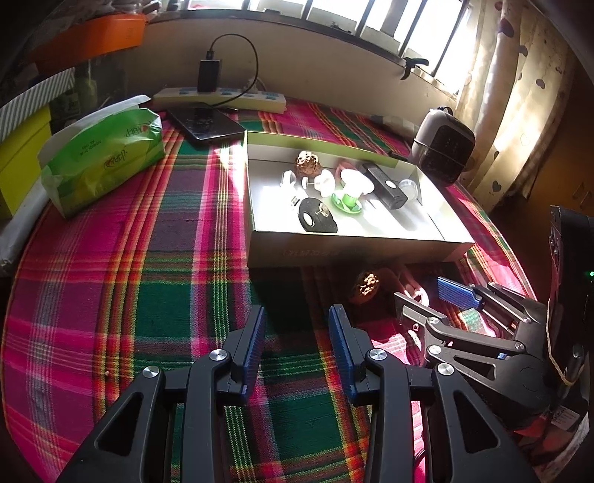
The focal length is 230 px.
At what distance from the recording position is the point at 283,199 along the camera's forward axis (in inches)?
8.13

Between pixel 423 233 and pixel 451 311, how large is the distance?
0.101 metres

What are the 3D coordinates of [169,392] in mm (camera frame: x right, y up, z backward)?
(-45, -49, -60)

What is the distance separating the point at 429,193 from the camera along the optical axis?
26.6cm

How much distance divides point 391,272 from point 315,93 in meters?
0.517

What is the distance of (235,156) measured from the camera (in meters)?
0.236

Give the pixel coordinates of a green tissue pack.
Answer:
(100, 160)

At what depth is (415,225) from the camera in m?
0.245

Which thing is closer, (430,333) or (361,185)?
(430,333)

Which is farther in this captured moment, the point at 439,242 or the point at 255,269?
the point at 439,242

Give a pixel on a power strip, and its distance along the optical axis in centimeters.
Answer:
(218, 97), 32.3 centimeters

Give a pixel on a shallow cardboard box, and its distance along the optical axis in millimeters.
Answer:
(356, 253), 161 millimeters

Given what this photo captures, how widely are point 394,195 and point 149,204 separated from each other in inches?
9.70

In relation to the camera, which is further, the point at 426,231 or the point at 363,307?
the point at 426,231

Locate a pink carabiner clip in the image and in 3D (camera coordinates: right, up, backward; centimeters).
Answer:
(408,288), at (8.8, -2.8, -16.3)

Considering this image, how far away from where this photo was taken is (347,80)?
453 mm

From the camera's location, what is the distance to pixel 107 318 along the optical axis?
103mm

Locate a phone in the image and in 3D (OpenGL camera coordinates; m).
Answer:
[206,125], at (-0.123, 0.174, -0.259)

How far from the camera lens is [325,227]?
0.176 meters

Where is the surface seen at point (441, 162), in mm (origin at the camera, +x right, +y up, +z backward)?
(253, 158, -319)

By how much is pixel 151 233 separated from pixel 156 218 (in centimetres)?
1.6

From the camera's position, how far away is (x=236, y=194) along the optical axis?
198 mm
